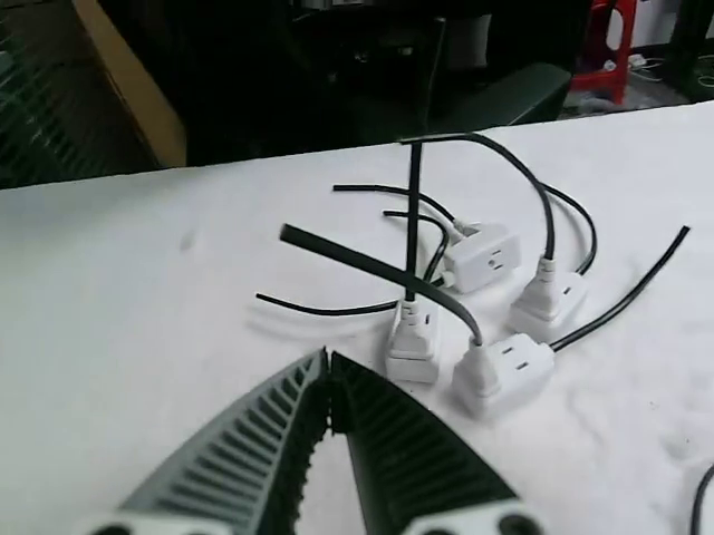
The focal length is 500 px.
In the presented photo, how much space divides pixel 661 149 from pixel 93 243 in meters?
0.484

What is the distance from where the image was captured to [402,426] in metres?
0.101

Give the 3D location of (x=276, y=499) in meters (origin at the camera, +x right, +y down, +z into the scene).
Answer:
(-0.013, 0.038, 0.084)

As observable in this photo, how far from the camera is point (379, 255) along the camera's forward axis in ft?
1.211

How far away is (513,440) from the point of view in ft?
0.845

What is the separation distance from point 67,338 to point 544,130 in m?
0.431

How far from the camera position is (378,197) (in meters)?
0.423

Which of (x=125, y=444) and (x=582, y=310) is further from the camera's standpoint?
(x=582, y=310)

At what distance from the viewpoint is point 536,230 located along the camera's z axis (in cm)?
37.1

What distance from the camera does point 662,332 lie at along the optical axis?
0.969 feet

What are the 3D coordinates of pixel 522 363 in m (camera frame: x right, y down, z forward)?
(0.087, 0.051, 0.267)

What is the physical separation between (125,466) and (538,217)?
31.8 cm

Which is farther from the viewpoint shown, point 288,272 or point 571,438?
point 288,272

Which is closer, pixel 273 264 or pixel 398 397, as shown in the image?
pixel 398 397

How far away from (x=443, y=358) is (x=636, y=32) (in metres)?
1.851

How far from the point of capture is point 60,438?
0.935 feet

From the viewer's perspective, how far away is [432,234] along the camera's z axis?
37.9 cm

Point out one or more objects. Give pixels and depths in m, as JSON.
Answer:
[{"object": "table", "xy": [134, 312], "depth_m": 0.353}, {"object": "sockets", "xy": [504, 368], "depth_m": 0.265}]
